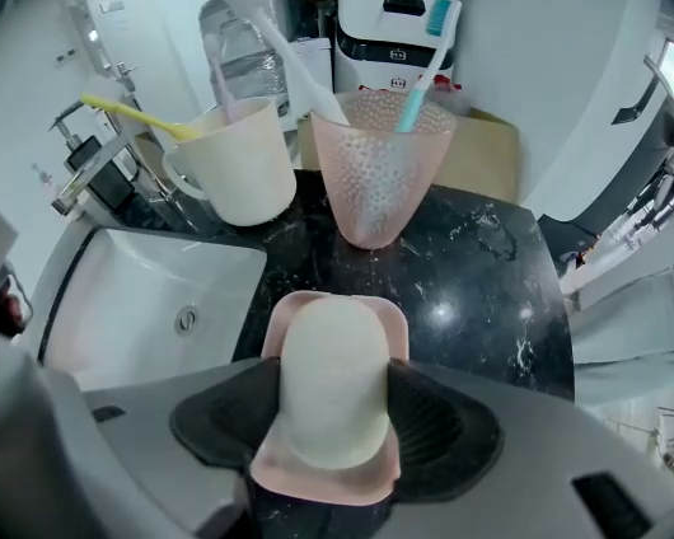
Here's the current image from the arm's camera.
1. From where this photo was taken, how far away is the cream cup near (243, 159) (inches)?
Somewhere near 4.6 in.
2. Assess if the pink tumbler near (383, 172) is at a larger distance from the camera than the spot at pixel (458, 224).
Nope.
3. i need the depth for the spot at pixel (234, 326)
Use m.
Somewhere near 0.283 m.
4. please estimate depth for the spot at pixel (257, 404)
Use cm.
6.9 cm from the camera.
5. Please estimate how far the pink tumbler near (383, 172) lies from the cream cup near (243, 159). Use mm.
Around 99 mm.
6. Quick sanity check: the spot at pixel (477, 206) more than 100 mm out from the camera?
Yep.
